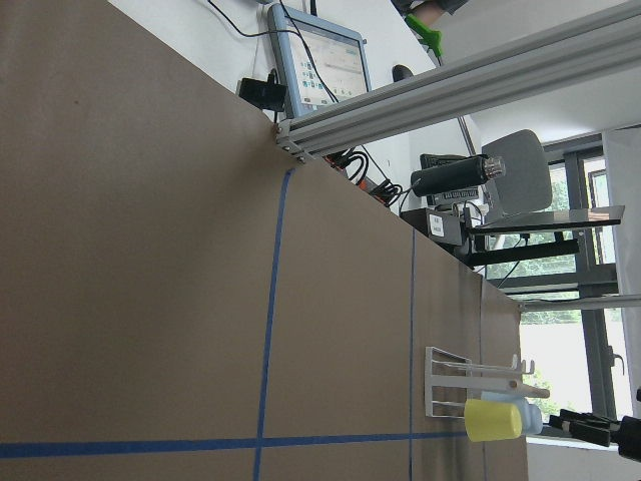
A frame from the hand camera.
farthest of the spot at (21, 81) and the spot at (248, 379): The spot at (248, 379)
3D dist the spot at (53, 461) to the spot at (248, 379): 21.7 centimeters
the spot at (341, 249) depth value: 72.9 centimeters
camera-to-spot at (416, 413) distance: 85.9 centimeters
